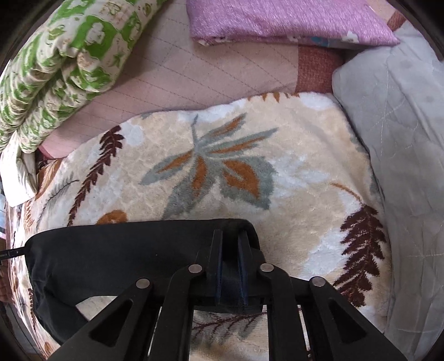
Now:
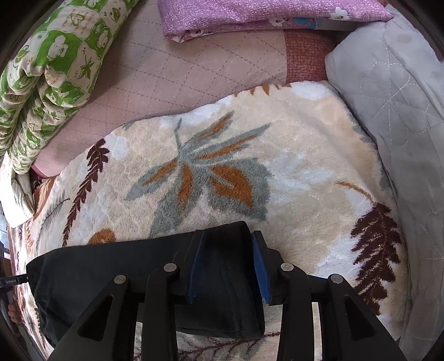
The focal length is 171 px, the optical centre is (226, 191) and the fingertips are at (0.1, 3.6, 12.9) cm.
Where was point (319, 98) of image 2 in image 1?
[323, 109]
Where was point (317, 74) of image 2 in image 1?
[323, 87]
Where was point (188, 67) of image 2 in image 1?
[209, 68]
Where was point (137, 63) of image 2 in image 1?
[162, 58]
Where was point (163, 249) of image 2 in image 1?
[178, 233]
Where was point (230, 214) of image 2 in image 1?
[238, 202]
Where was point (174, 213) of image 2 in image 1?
[188, 199]
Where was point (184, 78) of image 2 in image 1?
[204, 78]
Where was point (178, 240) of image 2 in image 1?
[194, 227]
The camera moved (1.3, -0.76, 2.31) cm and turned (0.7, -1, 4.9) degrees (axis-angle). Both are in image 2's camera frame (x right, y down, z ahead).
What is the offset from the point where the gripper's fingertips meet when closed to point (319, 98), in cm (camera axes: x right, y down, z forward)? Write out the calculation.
In image 1: (323, 109)
Lens distortion: too large to triangulate
Depth by eye: about 16.2 cm
Right of the camera: about 11.3 cm
Down from the camera: about -11.1 cm
From the fingertips = (right, down, depth) - fingertips = (11.3, -11.1, 16.2) - (0.1, 3.6, 12.9) = (11.2, -14.7, 3.3) cm
Would the fingertips close on that exact spot? no
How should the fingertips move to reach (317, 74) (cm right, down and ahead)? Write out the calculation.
In image 1: (323, 87)
Lens distortion: too large to triangulate
Depth by eye: about 17.5 cm
Right of the camera: about 12.8 cm
Down from the camera: about -16.4 cm
From the fingertips = (right, down, depth) - fingertips = (12.8, -16.4, 17.5) - (0.1, 3.6, 12.9) = (12.7, -20.0, 4.6) cm
Would the fingertips close on that exact spot? no
